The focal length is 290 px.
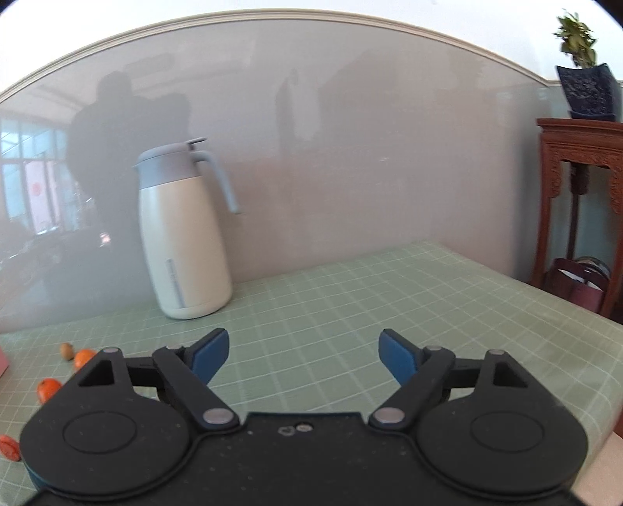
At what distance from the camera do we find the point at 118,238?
1.532 feet

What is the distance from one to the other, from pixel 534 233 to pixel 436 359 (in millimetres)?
1090

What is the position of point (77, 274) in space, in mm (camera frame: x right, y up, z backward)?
(-461, -18, -455)

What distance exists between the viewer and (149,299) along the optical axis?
511 millimetres

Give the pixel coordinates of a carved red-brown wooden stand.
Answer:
(585, 143)

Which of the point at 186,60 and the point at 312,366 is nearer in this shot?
the point at 312,366

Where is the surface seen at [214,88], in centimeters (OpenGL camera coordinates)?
(-16.7, 32.4, -44.3)

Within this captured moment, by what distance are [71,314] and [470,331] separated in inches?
28.29

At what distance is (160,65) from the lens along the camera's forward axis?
1.302 feet

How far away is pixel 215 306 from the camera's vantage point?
16.94 inches

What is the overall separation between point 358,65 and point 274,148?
267 millimetres

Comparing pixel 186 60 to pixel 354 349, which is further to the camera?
pixel 186 60

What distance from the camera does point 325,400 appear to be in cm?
24.6

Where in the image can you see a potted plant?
[584,78]

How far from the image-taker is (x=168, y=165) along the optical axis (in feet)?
1.186

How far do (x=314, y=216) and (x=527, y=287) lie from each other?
0.413 meters

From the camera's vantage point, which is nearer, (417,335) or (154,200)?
(417,335)

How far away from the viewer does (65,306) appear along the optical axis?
45.9 centimetres

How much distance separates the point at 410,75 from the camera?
534mm
